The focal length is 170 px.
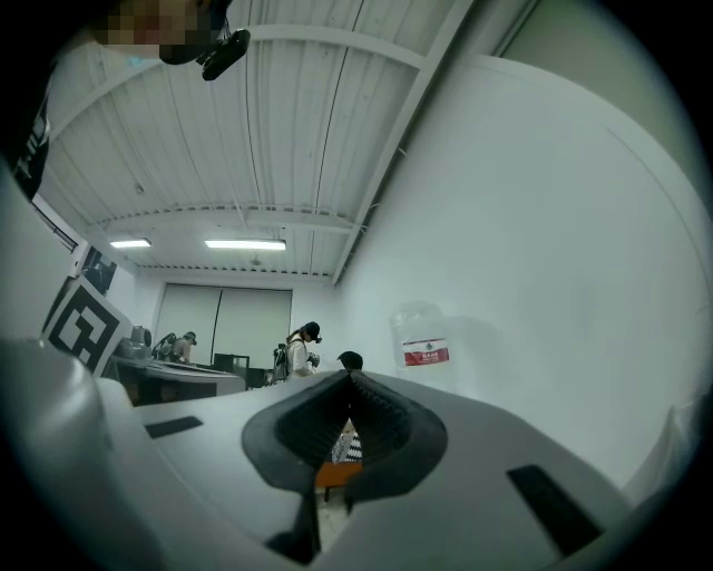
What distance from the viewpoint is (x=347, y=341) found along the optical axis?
2816 millimetres

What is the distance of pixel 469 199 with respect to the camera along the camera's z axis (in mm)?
696

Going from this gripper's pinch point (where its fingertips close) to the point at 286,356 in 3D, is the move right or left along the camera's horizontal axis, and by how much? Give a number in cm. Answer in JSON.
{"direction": "left", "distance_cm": 77.8}

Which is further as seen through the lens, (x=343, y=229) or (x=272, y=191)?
(x=343, y=229)

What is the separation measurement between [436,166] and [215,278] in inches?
173.76

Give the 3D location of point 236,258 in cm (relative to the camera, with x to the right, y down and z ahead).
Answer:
(-233.9, -57.9, 293.2)

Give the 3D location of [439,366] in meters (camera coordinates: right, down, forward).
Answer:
(0.347, 0.324, 0.612)

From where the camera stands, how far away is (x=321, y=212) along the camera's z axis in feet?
6.990

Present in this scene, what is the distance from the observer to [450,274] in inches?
32.61

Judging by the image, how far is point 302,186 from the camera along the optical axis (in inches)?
68.22

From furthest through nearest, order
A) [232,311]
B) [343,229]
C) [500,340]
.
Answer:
[232,311] > [343,229] > [500,340]

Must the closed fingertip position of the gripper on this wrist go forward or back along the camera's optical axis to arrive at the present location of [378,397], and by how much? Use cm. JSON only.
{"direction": "back", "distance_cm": 2.7}

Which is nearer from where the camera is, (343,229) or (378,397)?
(378,397)

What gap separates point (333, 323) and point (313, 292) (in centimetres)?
82.1

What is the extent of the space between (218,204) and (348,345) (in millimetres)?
2846

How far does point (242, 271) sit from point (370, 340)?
10.783 feet

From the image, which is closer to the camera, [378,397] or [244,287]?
[378,397]

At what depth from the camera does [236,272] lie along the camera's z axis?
338.3cm

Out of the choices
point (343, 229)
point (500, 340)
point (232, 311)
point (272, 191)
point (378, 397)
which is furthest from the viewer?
point (232, 311)

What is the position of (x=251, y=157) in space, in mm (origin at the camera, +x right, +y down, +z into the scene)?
(-1039, -1302, 1291)

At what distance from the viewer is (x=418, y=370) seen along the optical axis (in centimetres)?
63.0

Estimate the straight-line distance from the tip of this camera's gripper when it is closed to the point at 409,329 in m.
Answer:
0.664

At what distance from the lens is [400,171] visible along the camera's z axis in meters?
1.393

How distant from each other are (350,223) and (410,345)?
1854mm

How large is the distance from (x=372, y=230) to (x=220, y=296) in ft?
11.956

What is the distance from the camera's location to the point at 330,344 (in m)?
3.213

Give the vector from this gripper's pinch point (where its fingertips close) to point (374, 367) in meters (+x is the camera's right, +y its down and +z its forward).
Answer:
(0.221, 0.796, 1.575)
